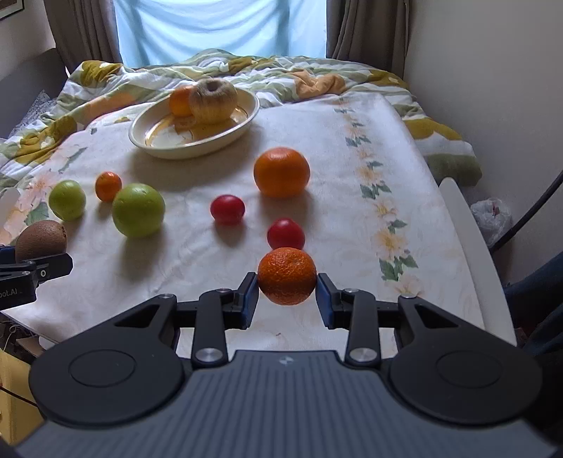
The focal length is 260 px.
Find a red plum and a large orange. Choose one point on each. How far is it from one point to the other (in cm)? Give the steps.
Red plum: pixel (286, 233), depth: about 21.5 cm
Large orange: pixel (281, 172), depth: about 24.6 cm
Difference in the image plane: about 5.6 cm
Depth difference = 24.6 - 21.5 = 3.1 cm
Total distance = sqrt(difference in the image plane^2 + depth difference^2) = sqrt(5.6^2 + 3.1^2) = 6.4 cm
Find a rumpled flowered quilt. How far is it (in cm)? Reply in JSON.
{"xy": [105, 81], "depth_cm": 82.6}
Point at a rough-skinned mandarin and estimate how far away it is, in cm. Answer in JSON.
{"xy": [287, 276], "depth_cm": 12.9}
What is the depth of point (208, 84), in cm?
32.9
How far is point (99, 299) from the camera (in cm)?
18.9
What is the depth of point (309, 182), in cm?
28.7
